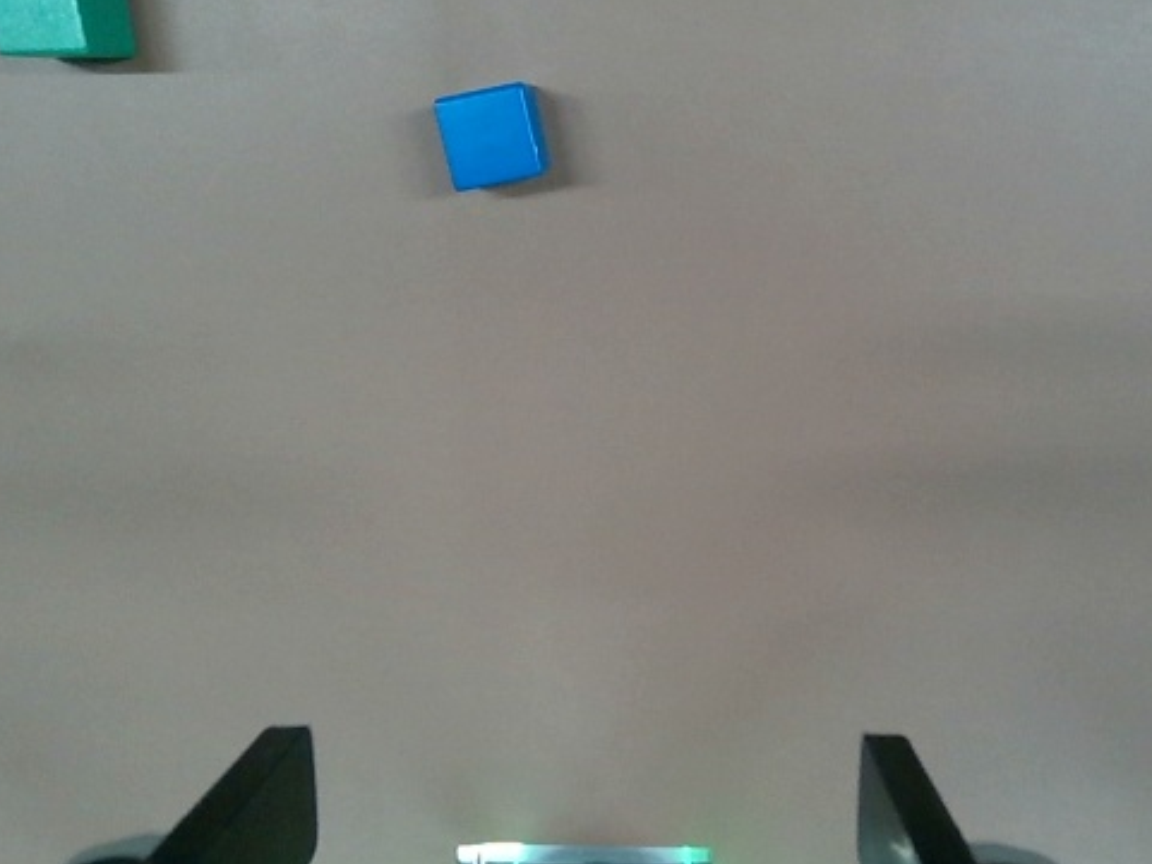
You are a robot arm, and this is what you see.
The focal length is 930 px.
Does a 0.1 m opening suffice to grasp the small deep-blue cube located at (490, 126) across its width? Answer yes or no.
yes

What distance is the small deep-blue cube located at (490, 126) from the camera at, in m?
0.498

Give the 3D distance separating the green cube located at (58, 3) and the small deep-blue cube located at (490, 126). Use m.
0.225

